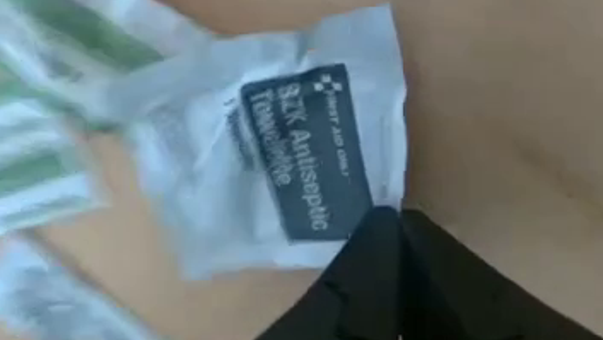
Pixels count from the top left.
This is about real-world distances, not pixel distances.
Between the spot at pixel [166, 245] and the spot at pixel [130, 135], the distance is 1.0 inches.
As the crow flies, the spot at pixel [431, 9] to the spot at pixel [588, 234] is 1.9 inches.
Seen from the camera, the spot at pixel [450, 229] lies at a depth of 4.1 inches.
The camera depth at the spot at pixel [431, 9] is 3.6 inches.
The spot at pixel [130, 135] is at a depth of 4.8 inches.
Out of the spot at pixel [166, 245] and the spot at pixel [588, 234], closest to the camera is the spot at pixel [588, 234].
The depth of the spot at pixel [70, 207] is 5.3 inches.
